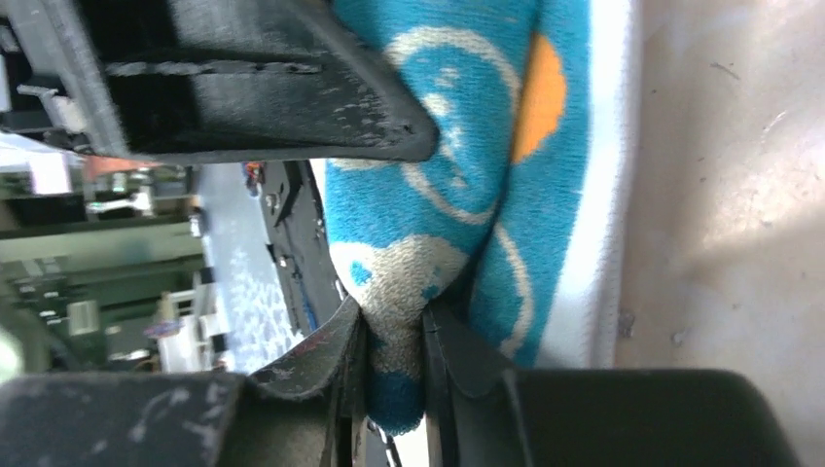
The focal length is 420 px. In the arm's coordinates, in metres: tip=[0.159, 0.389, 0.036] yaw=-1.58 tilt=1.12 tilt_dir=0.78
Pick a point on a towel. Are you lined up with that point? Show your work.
Towel: pixel (517, 68)
Spot straight below the gripper: (454, 283)
Gap right in the picture ~ 0.046 m
Gap up in the picture ~ 0.068 m
Picture right, in the arm's axes = (cos(yaw), sin(yaw)) = (cos(-1.58), sin(-1.58)) = (-0.009, -1.000)
Picture up, in the arm's axes = (-sin(yaw), cos(yaw)) = (1.000, -0.009)
Move = gap right * picture right + gap up * picture up = 0.046 * (-0.009, -1.000) + 0.068 * (1.000, -0.009) = (0.068, -0.047) m
Target = tip + move = (0.159, 0.389) + (0.068, -0.047) = (0.227, 0.342) m
Distance to move = sqrt(0.068**2 + (-0.047)**2) = 0.083 m
Lined up (within 0.02 m)? 0.083 >= 0.02, so no
